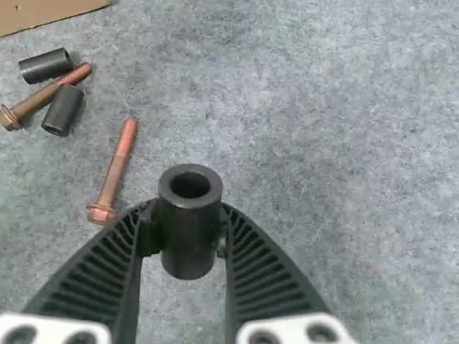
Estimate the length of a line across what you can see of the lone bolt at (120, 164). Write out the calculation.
Real size ≈ 7.3 cm
Opposite edges: (96, 223), (137, 126)
Size in pixels = sqrt((137 - 96)^2 + (223 - 126)^2) = 105 px
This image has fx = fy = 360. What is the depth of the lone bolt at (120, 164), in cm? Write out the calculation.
Distance from the camera = focal length * real size / size in pixels = 360 * 7.3 / 105 = 25.0 cm
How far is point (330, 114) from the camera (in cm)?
26.5
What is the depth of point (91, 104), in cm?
27.2
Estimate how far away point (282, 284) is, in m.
0.09
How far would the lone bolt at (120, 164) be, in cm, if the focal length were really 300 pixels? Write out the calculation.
Distance from the camera = focal length * real size / size in pixels = 300 * 7.3 / 105 = 20.9 cm
